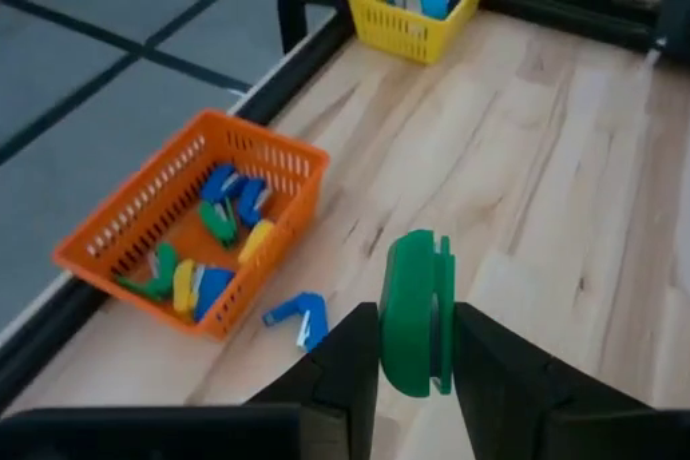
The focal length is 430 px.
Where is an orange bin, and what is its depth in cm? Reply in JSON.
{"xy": [145, 215], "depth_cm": 30.7}
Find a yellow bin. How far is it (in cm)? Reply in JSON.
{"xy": [397, 31], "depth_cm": 43.6}
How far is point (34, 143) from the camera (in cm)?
154.2
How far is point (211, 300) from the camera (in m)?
0.282
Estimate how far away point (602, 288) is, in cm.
31.7
